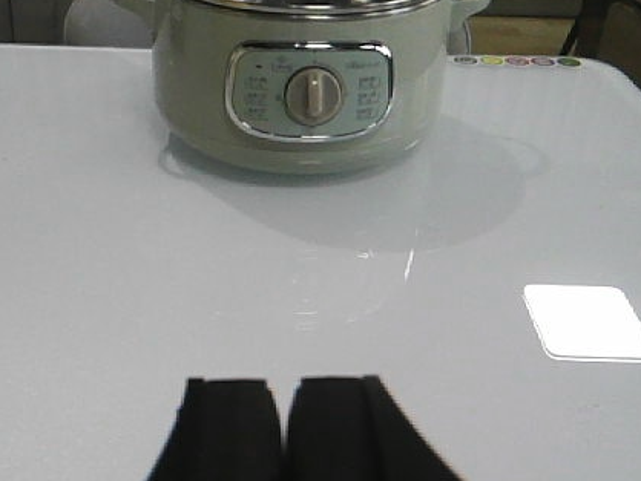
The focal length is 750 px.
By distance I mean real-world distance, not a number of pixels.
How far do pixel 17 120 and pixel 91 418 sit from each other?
1.252ft

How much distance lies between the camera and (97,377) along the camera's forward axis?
0.415 meters

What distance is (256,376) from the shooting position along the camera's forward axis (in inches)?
16.04

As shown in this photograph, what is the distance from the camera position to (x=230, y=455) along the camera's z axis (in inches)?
3.86

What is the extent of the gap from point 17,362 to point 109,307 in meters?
0.065

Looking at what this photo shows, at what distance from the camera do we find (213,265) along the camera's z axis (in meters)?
0.505

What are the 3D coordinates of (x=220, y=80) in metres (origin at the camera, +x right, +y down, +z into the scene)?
(-0.073, -0.117, 0.544)

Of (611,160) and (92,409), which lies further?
(611,160)

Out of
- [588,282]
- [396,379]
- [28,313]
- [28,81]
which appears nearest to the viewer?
[396,379]

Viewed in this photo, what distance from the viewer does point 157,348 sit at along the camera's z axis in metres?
0.436

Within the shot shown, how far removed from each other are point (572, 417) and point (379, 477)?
1.120 feet

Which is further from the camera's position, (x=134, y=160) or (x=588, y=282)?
(x=134, y=160)

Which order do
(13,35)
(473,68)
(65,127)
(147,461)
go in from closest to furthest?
(147,461), (65,127), (473,68), (13,35)

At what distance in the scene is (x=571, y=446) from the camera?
391 millimetres

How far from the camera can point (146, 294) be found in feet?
1.564

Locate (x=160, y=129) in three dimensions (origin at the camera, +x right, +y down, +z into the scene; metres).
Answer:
(-0.144, -0.100, 0.673)

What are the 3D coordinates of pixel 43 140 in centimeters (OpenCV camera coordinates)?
(-24.1, -8.7, 64.5)

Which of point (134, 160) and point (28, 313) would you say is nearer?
point (28, 313)

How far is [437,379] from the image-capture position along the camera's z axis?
42.4 cm

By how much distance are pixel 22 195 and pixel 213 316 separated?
0.213 m

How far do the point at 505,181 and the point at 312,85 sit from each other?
7.60 inches

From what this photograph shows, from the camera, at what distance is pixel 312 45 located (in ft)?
1.707

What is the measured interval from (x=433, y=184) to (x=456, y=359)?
0.692 ft
